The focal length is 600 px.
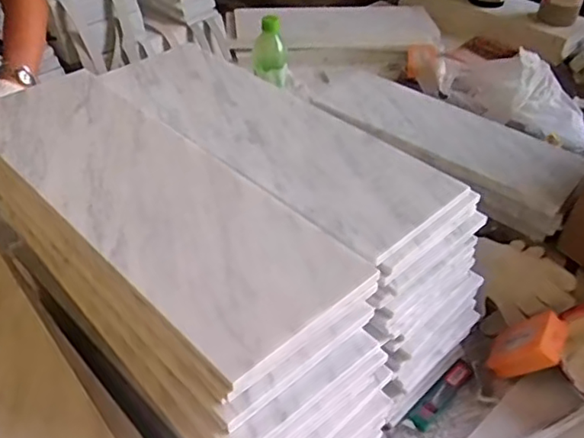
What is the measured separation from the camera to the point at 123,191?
544mm

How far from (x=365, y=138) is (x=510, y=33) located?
90.7 centimetres

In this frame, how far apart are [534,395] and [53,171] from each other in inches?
23.28

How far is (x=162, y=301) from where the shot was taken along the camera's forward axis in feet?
1.452

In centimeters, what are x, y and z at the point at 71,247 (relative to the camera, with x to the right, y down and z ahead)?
(-19.5, 2.5, 52.7)

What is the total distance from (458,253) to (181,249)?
0.304 meters

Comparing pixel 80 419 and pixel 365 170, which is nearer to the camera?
pixel 80 419

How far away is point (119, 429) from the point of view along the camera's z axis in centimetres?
49.7

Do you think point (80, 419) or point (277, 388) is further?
point (80, 419)

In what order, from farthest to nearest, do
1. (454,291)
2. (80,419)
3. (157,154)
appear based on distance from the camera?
(454,291) > (157,154) > (80,419)

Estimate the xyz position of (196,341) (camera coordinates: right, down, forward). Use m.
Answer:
(-0.067, 0.086, 0.418)

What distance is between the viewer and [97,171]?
56.9cm

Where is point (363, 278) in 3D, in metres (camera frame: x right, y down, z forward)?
(0.056, 0.047, 0.469)

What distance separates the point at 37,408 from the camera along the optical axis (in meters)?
0.493

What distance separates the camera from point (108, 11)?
2.055 metres

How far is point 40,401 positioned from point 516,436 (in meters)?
0.507

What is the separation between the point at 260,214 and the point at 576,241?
572 millimetres

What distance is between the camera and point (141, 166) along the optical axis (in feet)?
1.892

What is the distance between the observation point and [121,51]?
2122mm

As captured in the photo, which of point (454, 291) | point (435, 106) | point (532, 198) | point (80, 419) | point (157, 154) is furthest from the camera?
point (435, 106)

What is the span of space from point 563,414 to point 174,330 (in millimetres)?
501

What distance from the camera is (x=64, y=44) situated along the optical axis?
198.3cm

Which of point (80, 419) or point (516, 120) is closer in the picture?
point (80, 419)
